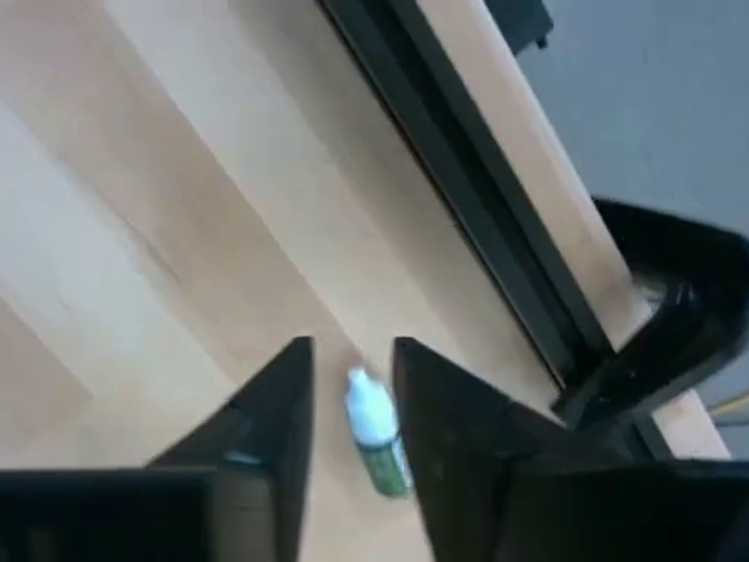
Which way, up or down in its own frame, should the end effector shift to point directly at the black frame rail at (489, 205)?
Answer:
up
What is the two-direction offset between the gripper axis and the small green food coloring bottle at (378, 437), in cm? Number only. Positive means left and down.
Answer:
-1.3, 6.7
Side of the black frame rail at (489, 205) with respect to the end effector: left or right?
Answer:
right
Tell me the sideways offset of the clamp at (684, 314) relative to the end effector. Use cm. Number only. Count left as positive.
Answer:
-10.7
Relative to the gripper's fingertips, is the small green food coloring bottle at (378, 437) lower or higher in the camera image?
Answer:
lower
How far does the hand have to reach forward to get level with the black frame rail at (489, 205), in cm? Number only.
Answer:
5.8
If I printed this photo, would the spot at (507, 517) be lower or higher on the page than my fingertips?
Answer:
lower
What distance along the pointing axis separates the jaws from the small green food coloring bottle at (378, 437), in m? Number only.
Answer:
0.063
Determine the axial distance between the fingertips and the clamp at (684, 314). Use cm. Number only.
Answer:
5.1
